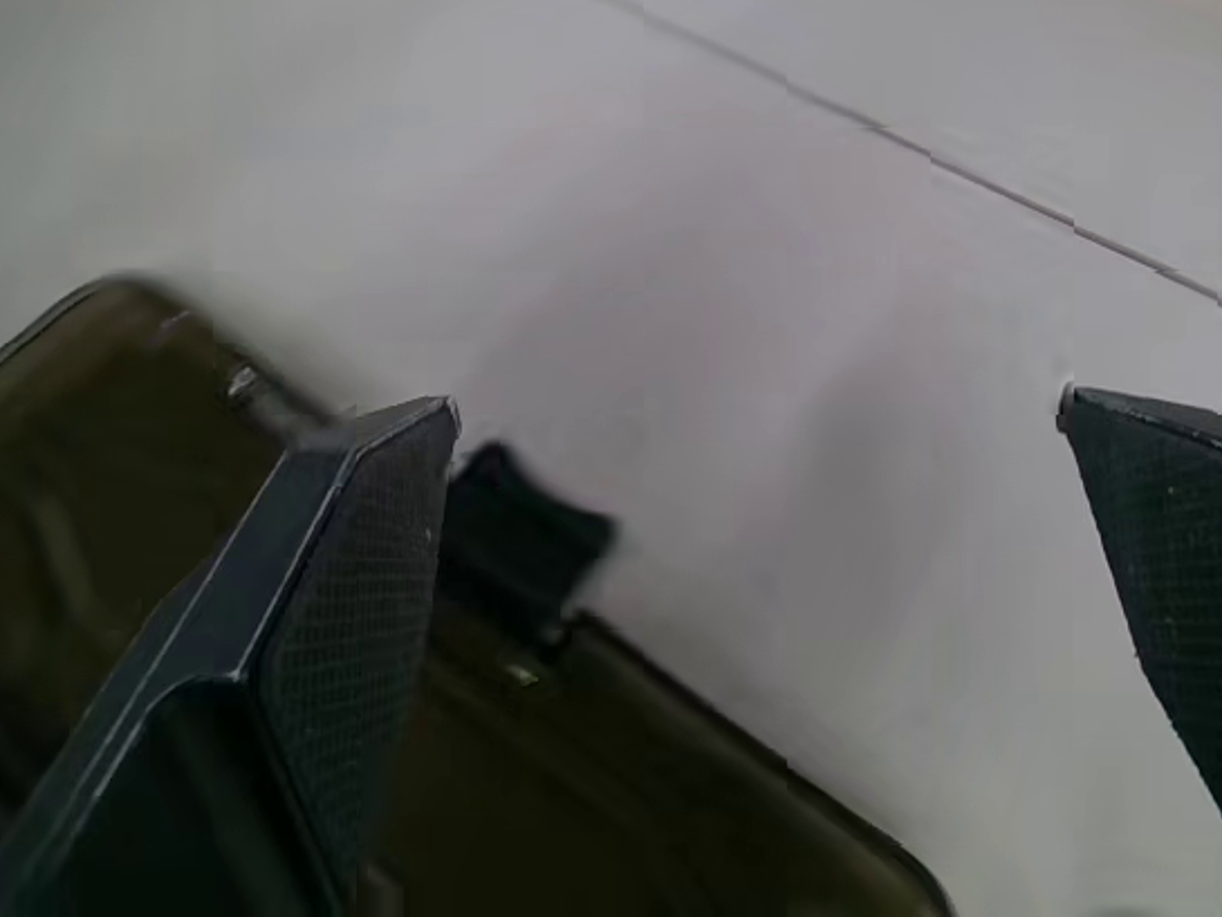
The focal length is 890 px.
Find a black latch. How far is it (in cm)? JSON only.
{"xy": [514, 539], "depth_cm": 17.1}
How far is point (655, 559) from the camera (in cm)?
17.1
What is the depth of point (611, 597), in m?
0.17
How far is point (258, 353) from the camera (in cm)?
18.7
